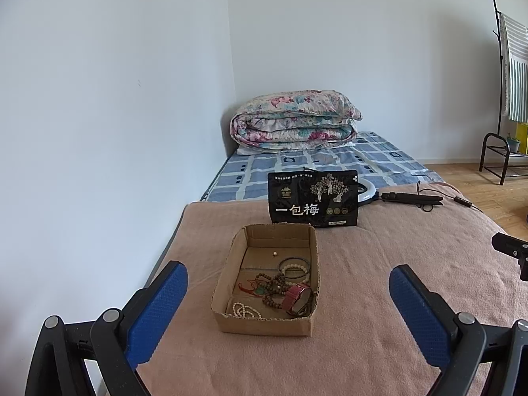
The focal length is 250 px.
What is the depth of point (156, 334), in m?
0.078
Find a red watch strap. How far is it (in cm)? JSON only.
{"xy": [295, 296], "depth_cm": 36.8}
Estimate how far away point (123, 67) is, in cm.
40.7
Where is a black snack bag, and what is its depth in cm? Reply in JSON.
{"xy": [314, 198], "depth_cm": 63.1}
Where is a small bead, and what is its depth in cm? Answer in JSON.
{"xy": [275, 253], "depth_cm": 55.4}
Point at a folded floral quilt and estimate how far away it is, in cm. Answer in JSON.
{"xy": [295, 119], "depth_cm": 130.9}
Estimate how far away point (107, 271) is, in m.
0.359
